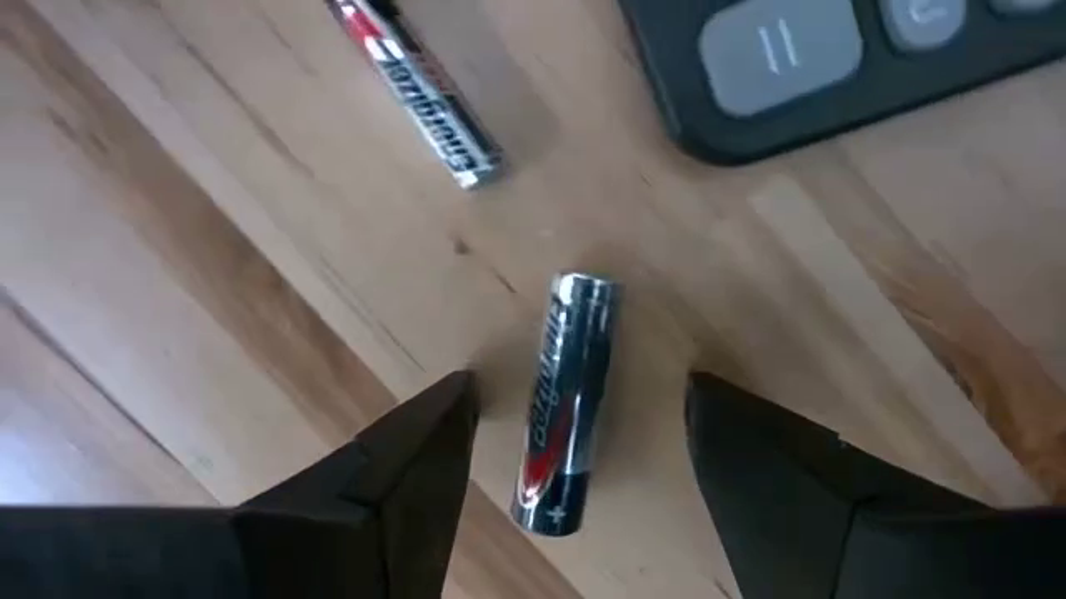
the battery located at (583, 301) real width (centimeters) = 1.1
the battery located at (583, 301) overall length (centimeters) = 4.6
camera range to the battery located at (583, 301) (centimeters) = 9.0
